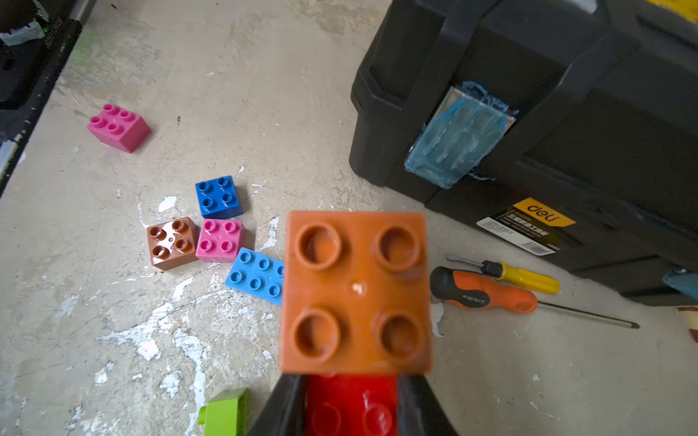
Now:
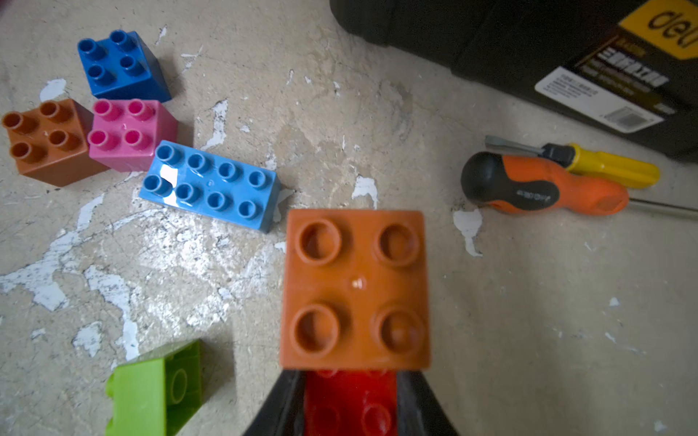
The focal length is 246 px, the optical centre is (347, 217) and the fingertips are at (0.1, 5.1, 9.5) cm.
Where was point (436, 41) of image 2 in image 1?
[414, 191]
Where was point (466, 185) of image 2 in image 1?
[432, 286]
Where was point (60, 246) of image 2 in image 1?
[159, 313]
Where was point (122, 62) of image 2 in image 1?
[223, 197]
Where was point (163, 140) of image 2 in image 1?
[242, 247]
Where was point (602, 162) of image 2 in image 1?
[521, 276]
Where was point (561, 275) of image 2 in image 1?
[498, 355]
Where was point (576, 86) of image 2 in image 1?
[500, 227]
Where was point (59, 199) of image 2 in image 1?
[162, 279]
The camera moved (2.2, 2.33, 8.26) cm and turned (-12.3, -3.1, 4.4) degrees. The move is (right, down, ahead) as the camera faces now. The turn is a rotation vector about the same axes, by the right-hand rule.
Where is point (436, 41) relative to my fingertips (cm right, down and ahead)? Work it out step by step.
In image 1: (414, 191)
Lens distortion: small, but non-square pixels can throw off triangulation
Depth: about 16.5 cm
Right of the camera: about 6.0 cm
Down from the camera: about -11.0 cm
From the fingertips = (right, down, depth) - fingertips = (6.0, -11.0, 16.5) - (0.1, 5.1, 9.5) = (5.9, -16.1, 7.0) cm
Between the fingers? no
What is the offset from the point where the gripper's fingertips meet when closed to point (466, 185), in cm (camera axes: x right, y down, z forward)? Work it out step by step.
In image 1: (432, 286)
Lens distortion: small, but non-square pixels can throw off triangulation
Depth: about 15.1 cm
Right of the camera: about 7.3 cm
Down from the camera: about -1.8 cm
From the fingertips = (right, down, depth) - fingertips = (7.3, -1.8, 15.1) - (0.1, 5.1, 9.5) = (7.2, -6.9, 5.6) cm
Between the fingers? no
